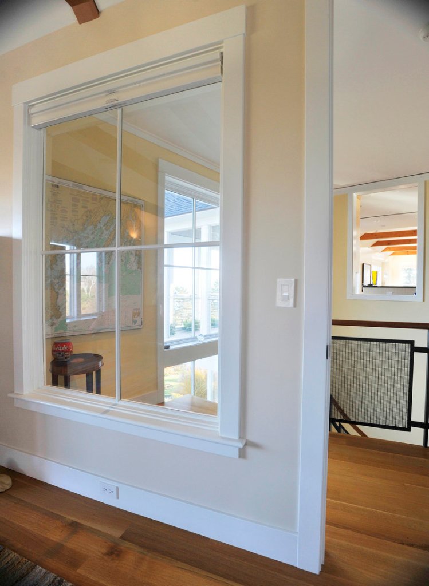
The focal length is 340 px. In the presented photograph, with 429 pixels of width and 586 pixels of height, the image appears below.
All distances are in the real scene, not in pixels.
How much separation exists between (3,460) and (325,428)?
2111 mm

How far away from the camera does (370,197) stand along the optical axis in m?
5.05

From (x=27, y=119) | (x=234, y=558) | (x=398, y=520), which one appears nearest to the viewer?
(x=234, y=558)

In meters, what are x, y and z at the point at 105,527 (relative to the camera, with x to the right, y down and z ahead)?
(-0.54, 1.15, 1.69)

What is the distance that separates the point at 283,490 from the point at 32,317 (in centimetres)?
173

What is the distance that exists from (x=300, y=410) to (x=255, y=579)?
70 centimetres

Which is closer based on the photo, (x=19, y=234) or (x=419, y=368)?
(x=19, y=234)

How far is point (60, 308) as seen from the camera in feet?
7.02

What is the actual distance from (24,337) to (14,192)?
90 centimetres

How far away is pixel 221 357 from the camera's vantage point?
1.57 metres

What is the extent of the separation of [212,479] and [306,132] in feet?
5.22

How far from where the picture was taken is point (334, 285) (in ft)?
16.6

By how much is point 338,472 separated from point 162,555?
1288 mm

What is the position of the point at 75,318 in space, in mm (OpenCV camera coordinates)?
(-844, 155, 2094)

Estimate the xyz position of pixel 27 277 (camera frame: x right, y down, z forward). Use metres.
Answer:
(-1.16, -0.10, 2.13)

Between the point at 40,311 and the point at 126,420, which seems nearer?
the point at 126,420

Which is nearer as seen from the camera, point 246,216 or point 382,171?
point 246,216

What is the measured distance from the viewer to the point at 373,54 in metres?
2.12

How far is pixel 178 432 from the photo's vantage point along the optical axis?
1.66 m

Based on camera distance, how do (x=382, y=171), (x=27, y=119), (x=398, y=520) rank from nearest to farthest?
(x=398, y=520) < (x=27, y=119) < (x=382, y=171)

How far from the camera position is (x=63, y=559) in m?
1.49

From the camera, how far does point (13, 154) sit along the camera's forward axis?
2.14 m

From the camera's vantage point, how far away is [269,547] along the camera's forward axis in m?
1.51
